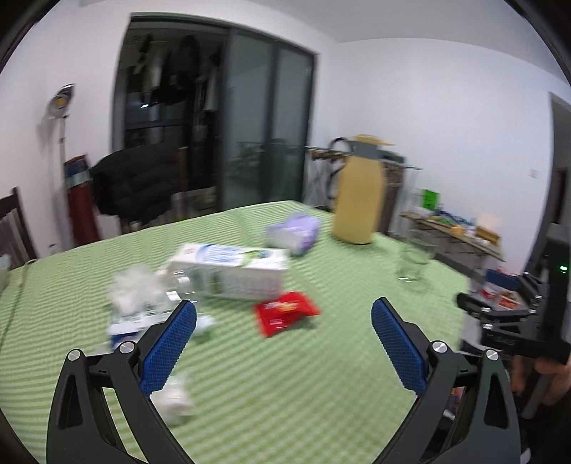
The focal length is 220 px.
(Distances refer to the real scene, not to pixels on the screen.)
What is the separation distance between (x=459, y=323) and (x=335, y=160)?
2698mm

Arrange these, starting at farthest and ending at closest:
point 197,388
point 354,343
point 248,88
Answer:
1. point 248,88
2. point 354,343
3. point 197,388

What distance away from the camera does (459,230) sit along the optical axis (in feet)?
5.080

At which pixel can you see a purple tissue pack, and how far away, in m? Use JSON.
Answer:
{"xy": [294, 232], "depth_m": 0.511}

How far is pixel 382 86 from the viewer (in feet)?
6.697

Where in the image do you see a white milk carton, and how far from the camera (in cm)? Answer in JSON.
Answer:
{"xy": [228, 273], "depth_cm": 34.9}

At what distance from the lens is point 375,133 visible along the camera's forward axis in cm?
234.9

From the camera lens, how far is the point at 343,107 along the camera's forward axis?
2.560 m

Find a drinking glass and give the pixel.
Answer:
(414, 257)

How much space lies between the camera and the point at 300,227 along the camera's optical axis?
0.539 meters

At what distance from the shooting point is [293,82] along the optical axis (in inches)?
86.34

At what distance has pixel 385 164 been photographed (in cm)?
196.0

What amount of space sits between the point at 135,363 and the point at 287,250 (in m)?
0.478

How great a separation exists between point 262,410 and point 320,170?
3046 mm

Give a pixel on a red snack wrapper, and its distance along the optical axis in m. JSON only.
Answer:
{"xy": [286, 312], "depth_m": 0.331}

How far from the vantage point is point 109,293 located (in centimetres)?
33.4

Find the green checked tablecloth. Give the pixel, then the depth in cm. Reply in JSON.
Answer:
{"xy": [286, 386], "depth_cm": 23.6}

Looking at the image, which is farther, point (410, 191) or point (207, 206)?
point (207, 206)

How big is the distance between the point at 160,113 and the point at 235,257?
354.7 cm

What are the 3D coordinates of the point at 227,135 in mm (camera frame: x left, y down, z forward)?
(574, -1075, 2015)

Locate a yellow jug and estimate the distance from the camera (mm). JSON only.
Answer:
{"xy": [357, 193], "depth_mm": 567}

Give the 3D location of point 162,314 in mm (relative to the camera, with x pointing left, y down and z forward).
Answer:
(196, 121, 302)

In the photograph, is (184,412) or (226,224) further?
(226,224)
